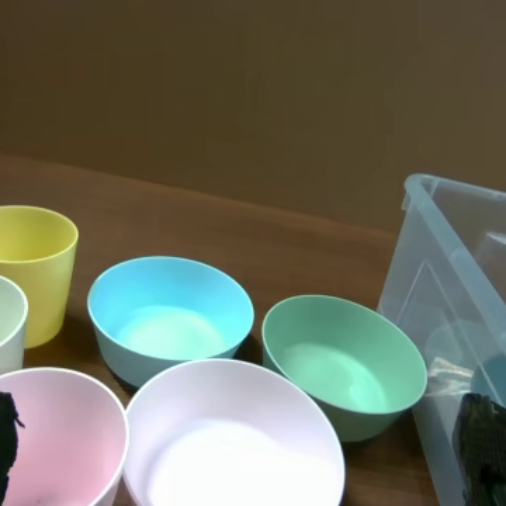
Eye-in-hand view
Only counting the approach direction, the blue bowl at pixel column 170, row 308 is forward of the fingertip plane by 10.1in.
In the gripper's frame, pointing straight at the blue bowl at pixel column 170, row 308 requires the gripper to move down.
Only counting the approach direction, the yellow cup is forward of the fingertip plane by 9.2in.
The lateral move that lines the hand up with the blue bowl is 2.3in left.
